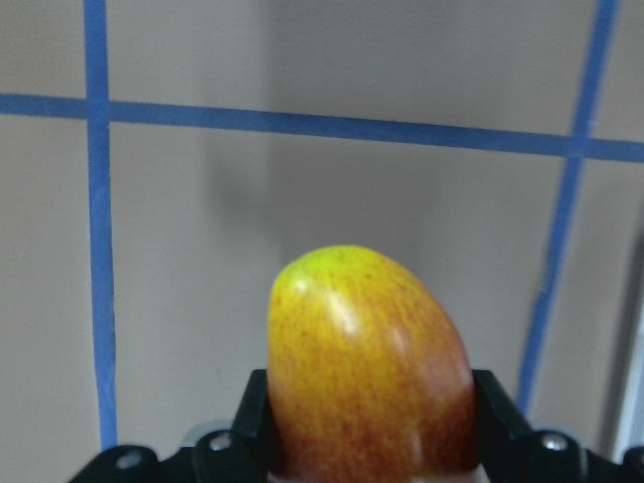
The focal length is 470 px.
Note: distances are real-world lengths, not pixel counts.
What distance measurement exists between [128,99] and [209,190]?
0.06 m

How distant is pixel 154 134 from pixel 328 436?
0.17 meters

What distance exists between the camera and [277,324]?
13.7cm

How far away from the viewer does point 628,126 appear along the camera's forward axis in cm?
23.1

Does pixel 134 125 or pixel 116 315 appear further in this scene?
pixel 116 315

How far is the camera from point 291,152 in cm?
23.1

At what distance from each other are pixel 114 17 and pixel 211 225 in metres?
0.10

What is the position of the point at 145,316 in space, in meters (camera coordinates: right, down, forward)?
(-0.099, 0.041, 0.252)

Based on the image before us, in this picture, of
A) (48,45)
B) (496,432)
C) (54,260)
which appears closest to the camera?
(496,432)

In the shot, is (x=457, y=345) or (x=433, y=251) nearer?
(x=457, y=345)

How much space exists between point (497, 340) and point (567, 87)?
0.14 m

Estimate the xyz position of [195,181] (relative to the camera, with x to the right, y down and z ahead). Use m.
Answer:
(-0.067, -0.029, 0.233)

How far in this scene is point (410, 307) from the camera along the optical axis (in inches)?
5.25

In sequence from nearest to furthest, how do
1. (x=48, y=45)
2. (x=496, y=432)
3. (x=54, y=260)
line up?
(x=496, y=432) < (x=48, y=45) < (x=54, y=260)

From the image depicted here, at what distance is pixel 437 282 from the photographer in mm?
251

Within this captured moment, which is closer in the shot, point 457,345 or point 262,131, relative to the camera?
point 457,345

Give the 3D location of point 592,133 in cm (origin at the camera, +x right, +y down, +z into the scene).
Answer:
(12.9, -5.3, 23.2)

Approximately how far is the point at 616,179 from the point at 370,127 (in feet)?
0.42

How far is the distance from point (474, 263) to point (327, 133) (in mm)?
102

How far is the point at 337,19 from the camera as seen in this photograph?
21.6cm

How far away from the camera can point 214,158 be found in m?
0.23

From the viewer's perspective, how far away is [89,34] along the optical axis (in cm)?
21.6

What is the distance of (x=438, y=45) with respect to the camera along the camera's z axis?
0.722 ft
